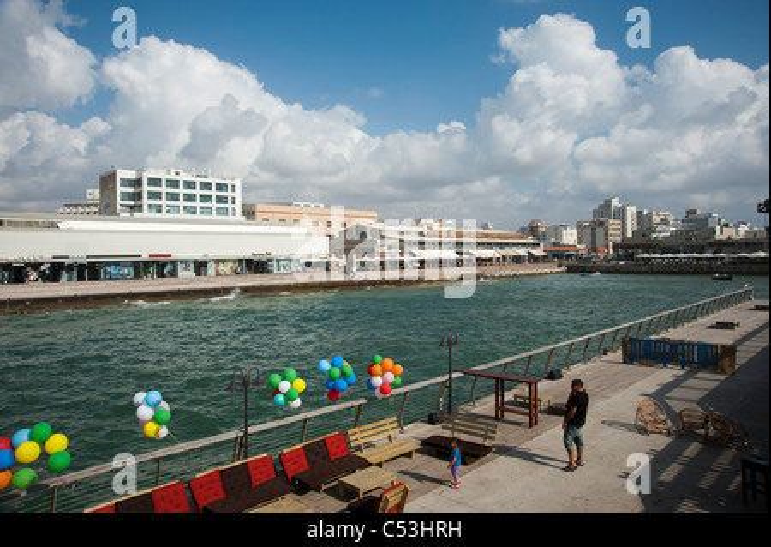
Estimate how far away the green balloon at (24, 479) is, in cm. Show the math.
Opposite edges: (11, 478), (37, 478)
Real size ≈ 33.9 cm
Apparent size = 37 − 11 = 26 px
Focal length ≈ 480 px
Depth = focal length × real size / apparent size = 480 × 33.9 / 26 = 625.8 cm
